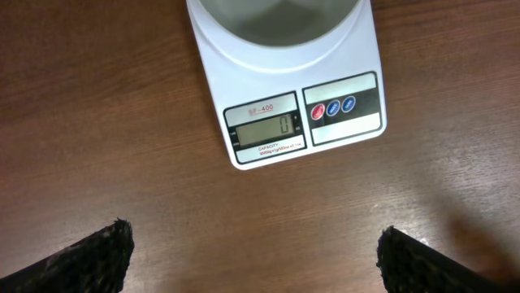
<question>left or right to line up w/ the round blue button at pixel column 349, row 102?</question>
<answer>right</answer>
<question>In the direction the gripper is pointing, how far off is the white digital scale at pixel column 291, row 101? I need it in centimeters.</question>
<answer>16.2</answer>
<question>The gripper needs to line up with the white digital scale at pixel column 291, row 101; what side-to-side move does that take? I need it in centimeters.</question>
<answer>right by 2.8</answer>
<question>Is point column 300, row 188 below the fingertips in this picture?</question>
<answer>no</answer>
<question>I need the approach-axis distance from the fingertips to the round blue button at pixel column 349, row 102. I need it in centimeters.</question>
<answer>16.5</answer>
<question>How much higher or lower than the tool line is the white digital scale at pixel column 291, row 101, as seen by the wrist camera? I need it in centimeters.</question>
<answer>up by 0.4</answer>
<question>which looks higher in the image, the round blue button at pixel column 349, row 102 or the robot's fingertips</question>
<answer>the round blue button at pixel column 349, row 102</answer>
